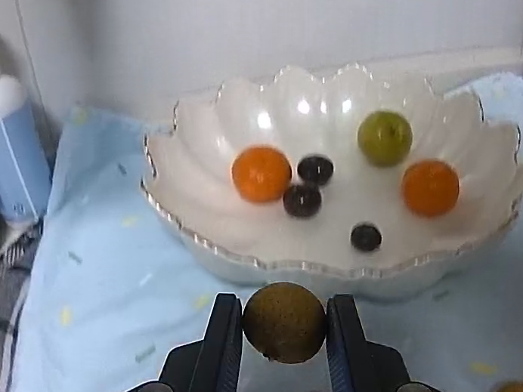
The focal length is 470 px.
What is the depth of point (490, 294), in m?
0.28
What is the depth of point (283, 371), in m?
0.25
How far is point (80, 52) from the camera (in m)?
0.37
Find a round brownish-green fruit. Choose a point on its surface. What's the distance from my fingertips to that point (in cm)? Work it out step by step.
Where the fingertips would meet: at (282, 310), depth ≈ 13.1 cm
Round brownish-green fruit: at (282, 315), depth ≈ 11.7 cm
Forward = object depth − fingertip depth = 11.7 − 13.1 = -1.4 cm
Right of the fingertips ≈ 0.0 cm
Down from the fingertips ≈ -0.2 cm
Straight-line distance = √(forward² + right² + down²) = √((-1.4)² + 0.0² + (-0.2)²) = 1.4 cm
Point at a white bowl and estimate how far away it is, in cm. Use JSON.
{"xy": [303, 114], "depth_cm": 44.0}
